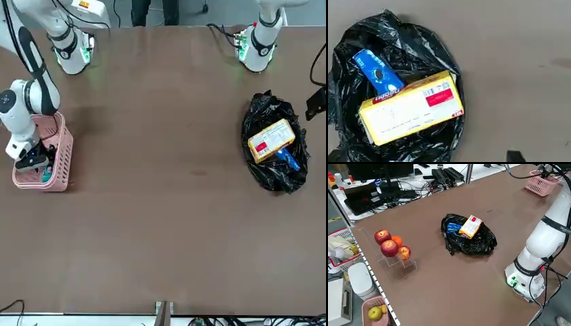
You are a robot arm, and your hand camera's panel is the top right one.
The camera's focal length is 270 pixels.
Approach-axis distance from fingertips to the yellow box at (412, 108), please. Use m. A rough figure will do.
approx. 0.39 m
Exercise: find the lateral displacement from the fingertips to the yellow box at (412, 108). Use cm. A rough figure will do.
left 6 cm
